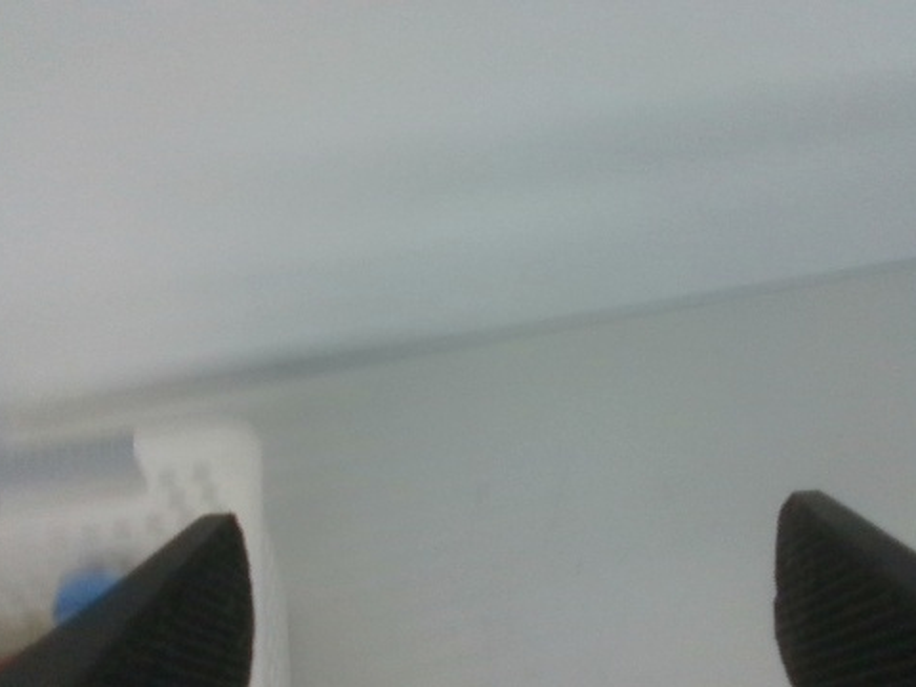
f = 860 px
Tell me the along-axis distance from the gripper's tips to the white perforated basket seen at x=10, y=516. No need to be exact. 26 centimetres
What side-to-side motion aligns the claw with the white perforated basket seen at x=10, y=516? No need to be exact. 23 centimetres left
